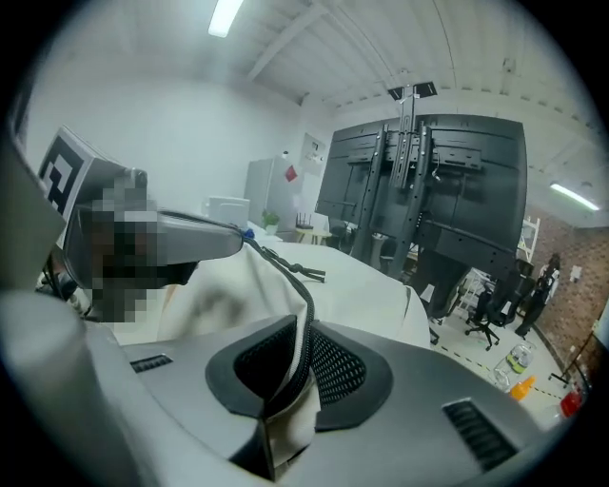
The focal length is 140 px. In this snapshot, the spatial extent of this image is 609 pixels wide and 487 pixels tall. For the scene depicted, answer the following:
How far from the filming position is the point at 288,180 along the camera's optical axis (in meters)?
1.640

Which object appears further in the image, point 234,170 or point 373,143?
point 234,170

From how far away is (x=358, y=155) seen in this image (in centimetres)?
73.1

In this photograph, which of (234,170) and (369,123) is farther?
(234,170)

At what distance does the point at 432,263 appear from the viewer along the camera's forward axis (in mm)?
1071

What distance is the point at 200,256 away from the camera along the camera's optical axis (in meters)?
0.099

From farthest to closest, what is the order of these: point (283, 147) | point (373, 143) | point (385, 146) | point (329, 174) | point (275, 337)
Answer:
point (283, 147) > point (329, 174) > point (373, 143) > point (385, 146) > point (275, 337)

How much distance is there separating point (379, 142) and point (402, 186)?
257 mm

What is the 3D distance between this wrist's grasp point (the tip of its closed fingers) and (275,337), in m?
0.030

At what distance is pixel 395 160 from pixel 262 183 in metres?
1.397

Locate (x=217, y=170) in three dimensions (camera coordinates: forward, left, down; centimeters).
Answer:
(157.0, 110.1, -91.9)

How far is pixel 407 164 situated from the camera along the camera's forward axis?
51.0 centimetres

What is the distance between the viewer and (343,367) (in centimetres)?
6.2

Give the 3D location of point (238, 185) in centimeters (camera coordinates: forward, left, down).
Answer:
(178.6, 88.7, -77.0)

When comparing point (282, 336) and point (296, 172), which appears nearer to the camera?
point (282, 336)

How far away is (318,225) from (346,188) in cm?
190.2

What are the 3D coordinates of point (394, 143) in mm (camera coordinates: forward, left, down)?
(552, -440, -485)

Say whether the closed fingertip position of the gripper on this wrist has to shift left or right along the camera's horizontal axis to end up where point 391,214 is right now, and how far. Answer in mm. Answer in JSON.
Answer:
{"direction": "right", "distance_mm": 432}

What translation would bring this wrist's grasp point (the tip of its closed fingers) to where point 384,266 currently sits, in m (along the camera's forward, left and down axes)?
(1.518, -1.000, 0.243)

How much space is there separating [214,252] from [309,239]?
7.610 ft

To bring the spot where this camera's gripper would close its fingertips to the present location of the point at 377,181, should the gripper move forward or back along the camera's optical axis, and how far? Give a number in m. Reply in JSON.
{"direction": "forward", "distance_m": 0.501}

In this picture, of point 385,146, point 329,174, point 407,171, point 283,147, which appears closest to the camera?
point 407,171

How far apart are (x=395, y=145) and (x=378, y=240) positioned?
3.901 ft

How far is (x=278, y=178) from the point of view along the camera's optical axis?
153.1 centimetres

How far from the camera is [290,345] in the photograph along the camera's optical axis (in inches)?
3.65

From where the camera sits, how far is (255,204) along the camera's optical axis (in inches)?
65.81

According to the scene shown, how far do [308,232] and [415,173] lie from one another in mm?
1699
